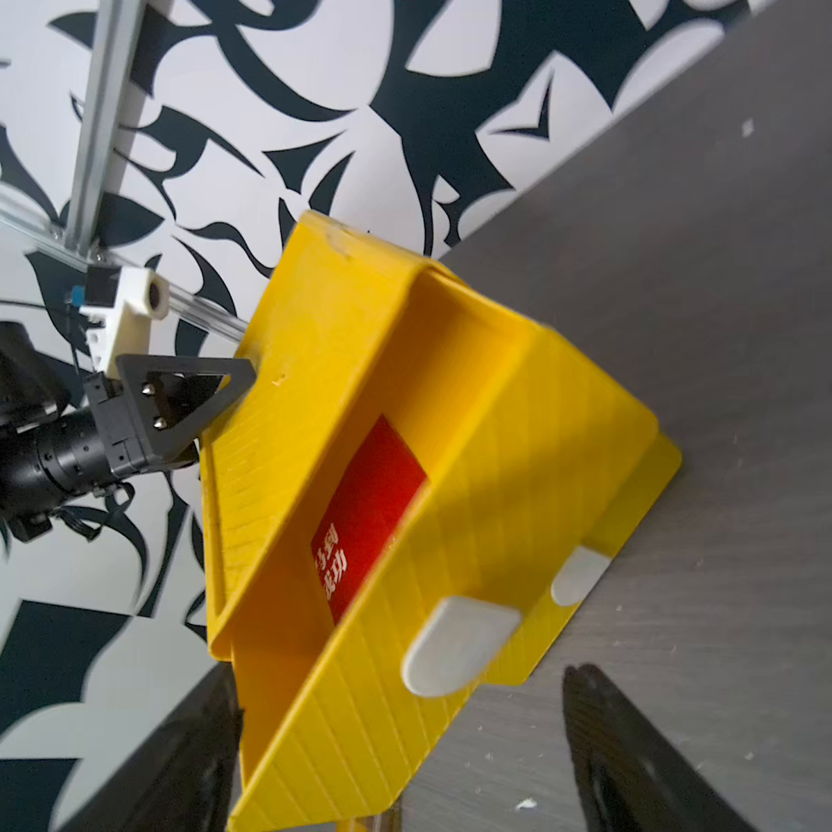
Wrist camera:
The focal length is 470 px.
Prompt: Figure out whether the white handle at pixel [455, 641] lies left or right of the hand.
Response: right

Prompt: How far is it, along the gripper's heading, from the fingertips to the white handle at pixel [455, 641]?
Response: 4.0 cm

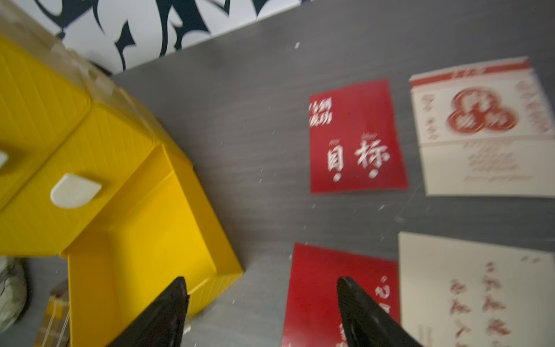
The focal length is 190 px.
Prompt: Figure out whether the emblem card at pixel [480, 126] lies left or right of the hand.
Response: right

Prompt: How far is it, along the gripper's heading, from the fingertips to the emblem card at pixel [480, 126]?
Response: 13.1 cm

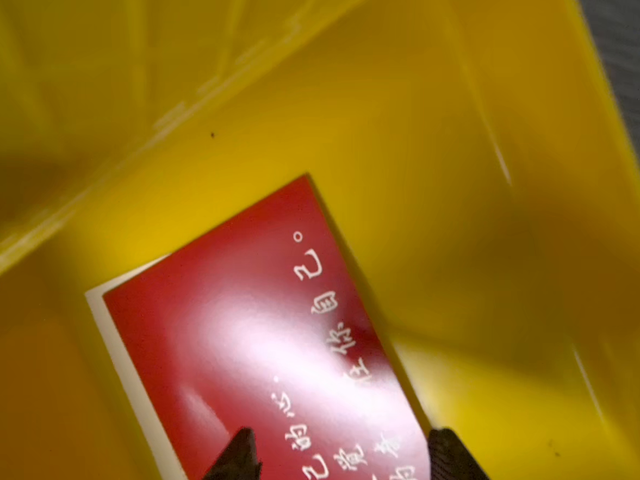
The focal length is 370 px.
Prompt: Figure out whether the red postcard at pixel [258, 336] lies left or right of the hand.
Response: left

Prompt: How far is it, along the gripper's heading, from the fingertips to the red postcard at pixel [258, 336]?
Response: 4.6 cm

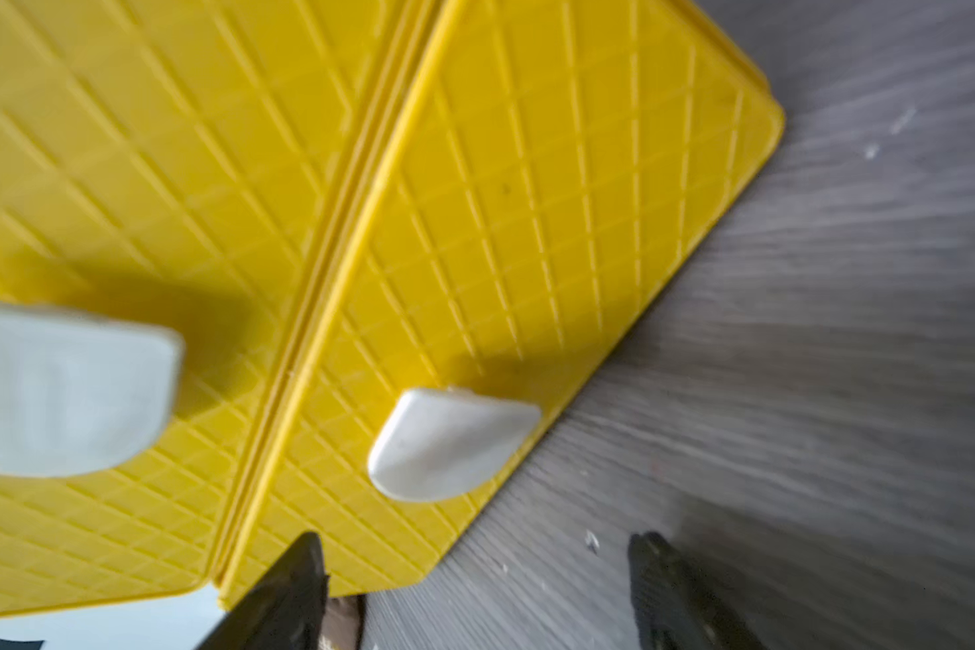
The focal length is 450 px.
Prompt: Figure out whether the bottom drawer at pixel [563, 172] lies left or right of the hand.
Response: right

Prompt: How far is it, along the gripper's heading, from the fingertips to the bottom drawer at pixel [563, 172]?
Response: 1.5 cm

